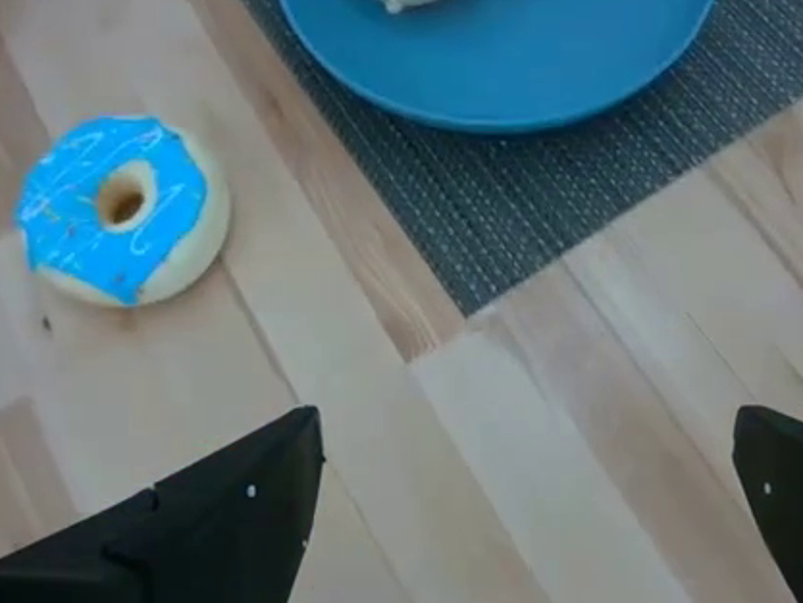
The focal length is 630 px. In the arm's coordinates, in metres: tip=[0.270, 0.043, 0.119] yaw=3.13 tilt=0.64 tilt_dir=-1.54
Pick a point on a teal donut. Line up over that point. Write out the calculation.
Teal donut: pixel (122, 209)
Spot straight below the gripper: (507, 470)
Offset right in the image ~ -0.159 m
Offset up in the image ~ 0.103 m
Image right, in the arm's axes = (cos(yaw), sin(yaw)) = (cos(3.13), sin(3.13)) = (-1.000, 0.012)
Image up, in the arm's axes = (-sin(yaw), cos(yaw)) = (-0.012, -1.000)
Move = offset right * image right + offset up * image up = -0.159 * (-1.000, 0.012) + 0.103 * (-0.012, -1.000) = (0.158, -0.105) m
New position = tip + move = (0.270, 0.043) + (0.158, -0.105) = (0.428, -0.062) m
Distance to move = sqrt(0.158**2 + (-0.105)**2) = 0.190 m
Lined up before moving (within 0.02 m)? 0.190 >= 0.02, so no
